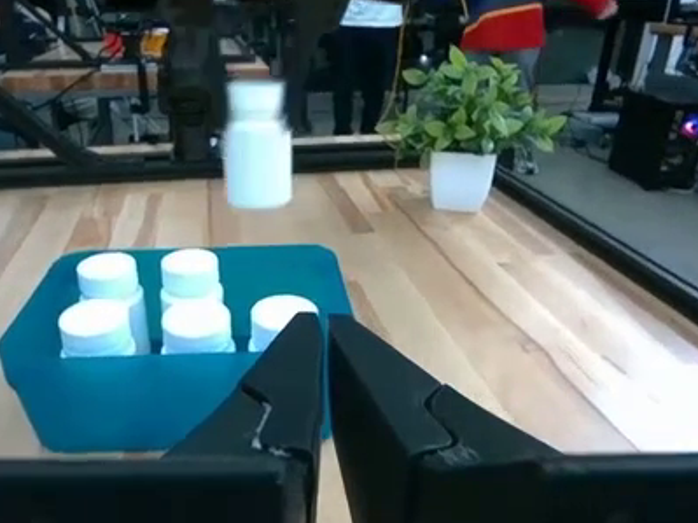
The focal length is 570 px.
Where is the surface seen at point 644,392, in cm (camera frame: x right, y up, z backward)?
(18.1, -8.1, -37.7)

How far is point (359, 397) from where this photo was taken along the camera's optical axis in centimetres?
8.2

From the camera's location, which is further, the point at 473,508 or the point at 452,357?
the point at 452,357

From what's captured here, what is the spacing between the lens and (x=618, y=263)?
0.53m

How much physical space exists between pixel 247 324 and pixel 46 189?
426mm

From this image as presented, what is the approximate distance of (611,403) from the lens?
1.200 feet

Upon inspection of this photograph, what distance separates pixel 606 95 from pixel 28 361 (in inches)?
167.43

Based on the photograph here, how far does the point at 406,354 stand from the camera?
0.40 metres

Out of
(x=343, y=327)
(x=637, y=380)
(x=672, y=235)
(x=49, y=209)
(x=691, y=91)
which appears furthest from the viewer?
(x=691, y=91)

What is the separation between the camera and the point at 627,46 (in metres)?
3.74

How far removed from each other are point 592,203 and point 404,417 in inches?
121.02

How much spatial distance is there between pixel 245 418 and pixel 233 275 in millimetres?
328

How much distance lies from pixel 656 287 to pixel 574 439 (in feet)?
0.70

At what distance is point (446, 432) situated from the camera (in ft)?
0.22

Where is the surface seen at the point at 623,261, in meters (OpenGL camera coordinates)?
(0.237, 0.000, -0.529)

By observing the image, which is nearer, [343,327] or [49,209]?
[343,327]

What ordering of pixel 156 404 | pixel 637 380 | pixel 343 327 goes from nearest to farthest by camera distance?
1. pixel 343 327
2. pixel 156 404
3. pixel 637 380

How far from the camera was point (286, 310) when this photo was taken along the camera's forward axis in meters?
0.30

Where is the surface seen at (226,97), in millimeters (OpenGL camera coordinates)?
(-69, 93, -313)

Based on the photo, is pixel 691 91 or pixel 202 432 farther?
pixel 691 91

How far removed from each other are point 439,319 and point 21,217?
0.46 m

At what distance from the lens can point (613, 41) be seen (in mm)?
3813

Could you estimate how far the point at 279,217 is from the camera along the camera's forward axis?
61.3 cm
